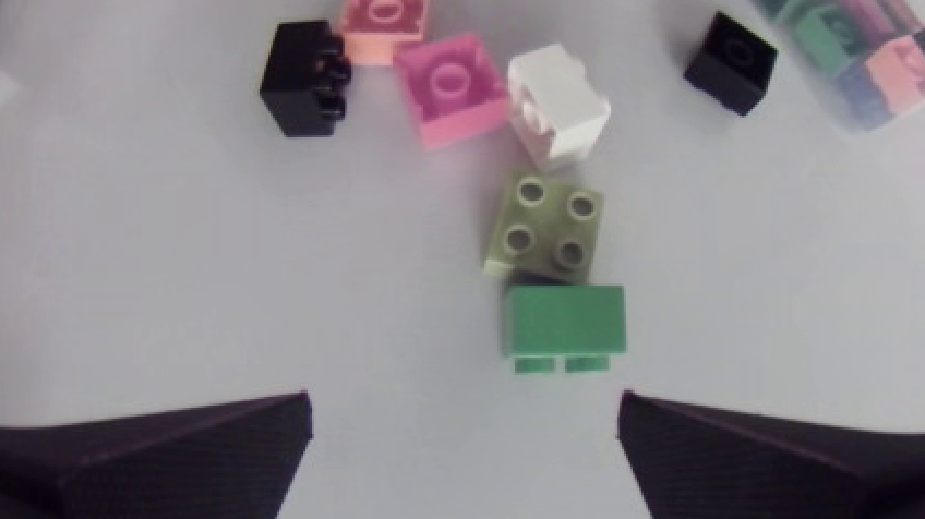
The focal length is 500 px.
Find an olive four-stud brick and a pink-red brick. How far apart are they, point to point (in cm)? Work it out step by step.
Olive four-stud brick: pixel (550, 227), depth ≈ 14.8 cm
Pink-red brick: pixel (452, 88), depth ≈ 16.0 cm
Offset across the image ≈ 5.8 cm
Depth offset = 16.0 - 14.8 = 1.2 cm
Total distance = √(offset across the image² + depth offset²) = √(5.8² + 1.2²) = 5.9 cm
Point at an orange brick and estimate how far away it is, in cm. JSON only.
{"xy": [382, 14], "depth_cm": 16.7}
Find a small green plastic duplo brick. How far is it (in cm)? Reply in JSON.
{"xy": [566, 326], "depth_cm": 13.1}
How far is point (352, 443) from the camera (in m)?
0.151
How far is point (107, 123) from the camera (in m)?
0.175
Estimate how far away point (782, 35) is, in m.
0.191
